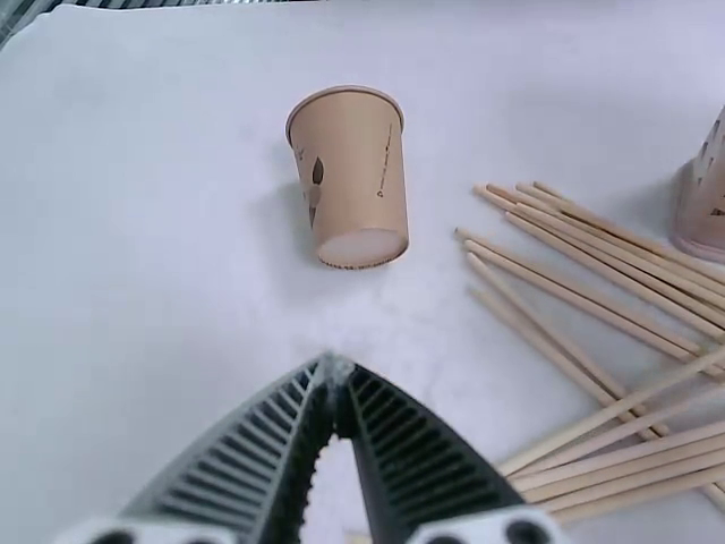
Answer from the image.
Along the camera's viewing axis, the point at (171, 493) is 8.4 cm out.
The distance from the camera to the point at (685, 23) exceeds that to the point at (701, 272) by 9.2 cm.
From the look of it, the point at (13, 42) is 49.4 cm from the camera.
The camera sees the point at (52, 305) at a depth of 32.9 cm.
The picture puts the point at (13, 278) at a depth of 34.6 cm.
